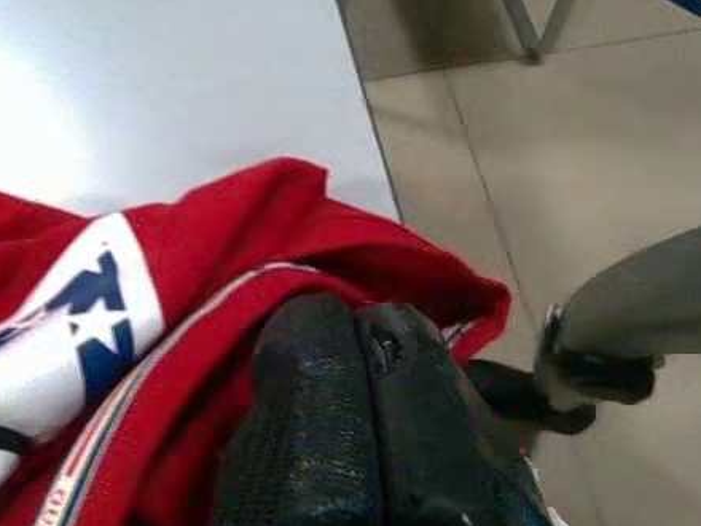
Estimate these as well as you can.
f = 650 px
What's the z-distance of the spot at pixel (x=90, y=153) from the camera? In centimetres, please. 20.7 cm
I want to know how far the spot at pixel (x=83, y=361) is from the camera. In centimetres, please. 12.3 cm
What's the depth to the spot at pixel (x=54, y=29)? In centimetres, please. 22.7 cm
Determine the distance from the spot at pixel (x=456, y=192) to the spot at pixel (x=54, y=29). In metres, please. 0.860 m
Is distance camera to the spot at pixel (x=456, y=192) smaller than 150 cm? yes
